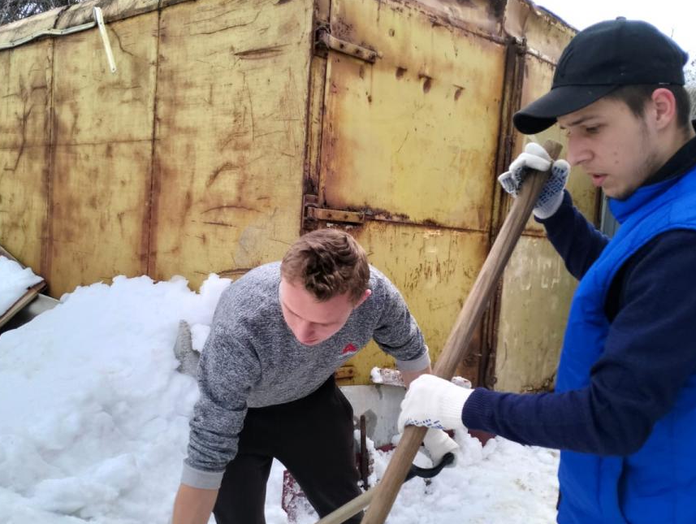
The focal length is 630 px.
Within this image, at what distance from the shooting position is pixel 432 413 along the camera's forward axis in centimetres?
167

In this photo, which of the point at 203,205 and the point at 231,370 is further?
the point at 203,205

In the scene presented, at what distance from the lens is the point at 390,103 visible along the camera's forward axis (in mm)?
3595

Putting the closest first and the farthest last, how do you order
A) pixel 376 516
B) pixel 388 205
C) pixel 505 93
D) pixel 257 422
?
1. pixel 376 516
2. pixel 257 422
3. pixel 388 205
4. pixel 505 93

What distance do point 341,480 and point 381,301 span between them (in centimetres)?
76

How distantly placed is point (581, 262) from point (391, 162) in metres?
1.77

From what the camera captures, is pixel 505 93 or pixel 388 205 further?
pixel 505 93

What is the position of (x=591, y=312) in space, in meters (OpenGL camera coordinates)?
(0.52, -0.11, -1.35)

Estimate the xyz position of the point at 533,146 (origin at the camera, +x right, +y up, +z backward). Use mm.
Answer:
(648, 402, -2225)

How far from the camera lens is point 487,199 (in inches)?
170

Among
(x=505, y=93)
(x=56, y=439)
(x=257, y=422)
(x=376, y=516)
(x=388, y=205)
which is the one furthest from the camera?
(x=505, y=93)

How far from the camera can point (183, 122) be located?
380cm

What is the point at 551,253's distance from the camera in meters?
5.19

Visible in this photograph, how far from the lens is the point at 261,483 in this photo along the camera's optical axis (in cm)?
232

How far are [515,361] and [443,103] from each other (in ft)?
6.73

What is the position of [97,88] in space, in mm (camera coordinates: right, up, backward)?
(-1733, 1197, -4396)

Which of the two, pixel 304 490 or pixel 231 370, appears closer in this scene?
pixel 231 370

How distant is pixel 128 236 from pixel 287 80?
64.8 inches

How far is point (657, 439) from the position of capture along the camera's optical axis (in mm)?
1279

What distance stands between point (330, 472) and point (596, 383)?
143 centimetres

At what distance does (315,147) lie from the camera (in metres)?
3.22

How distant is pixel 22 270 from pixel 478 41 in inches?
151

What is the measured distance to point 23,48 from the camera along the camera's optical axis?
5149mm
